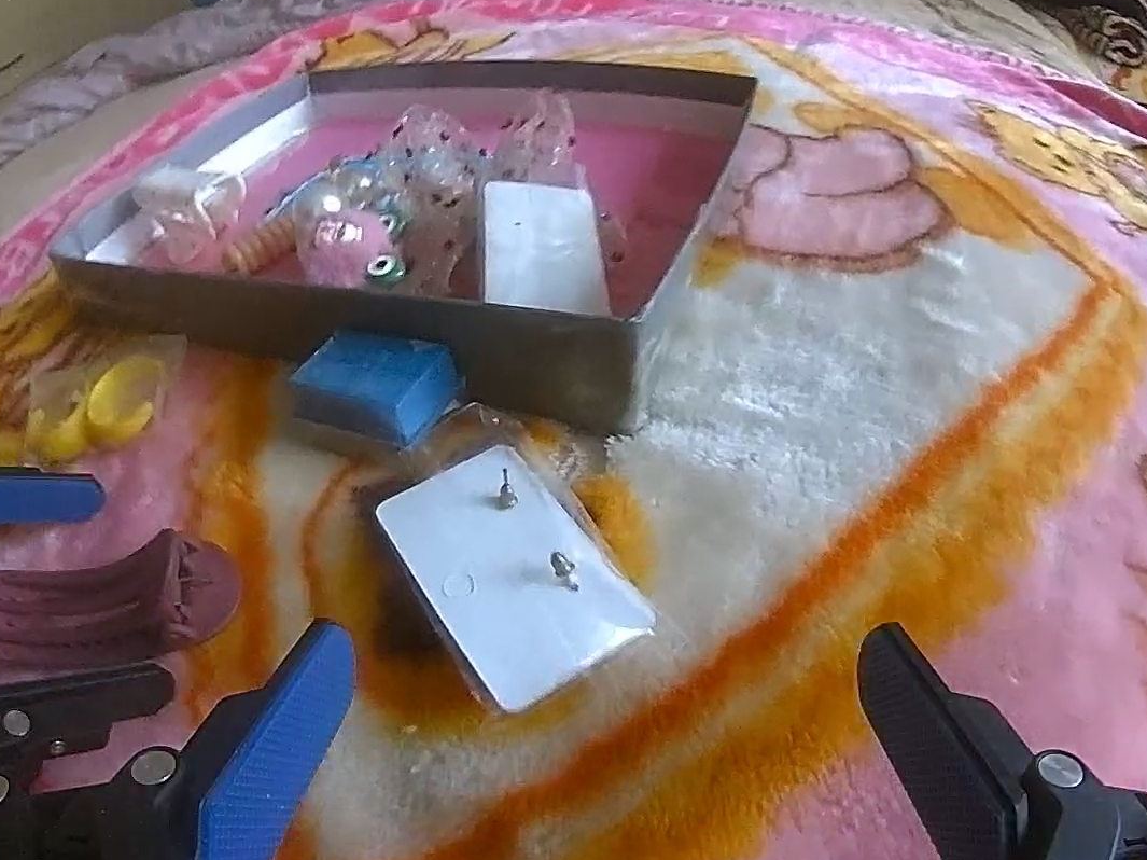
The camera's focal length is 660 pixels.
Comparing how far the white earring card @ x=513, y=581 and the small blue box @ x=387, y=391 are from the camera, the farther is the small blue box.
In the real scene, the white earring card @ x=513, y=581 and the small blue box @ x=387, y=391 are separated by 2.4 inches, point to point.
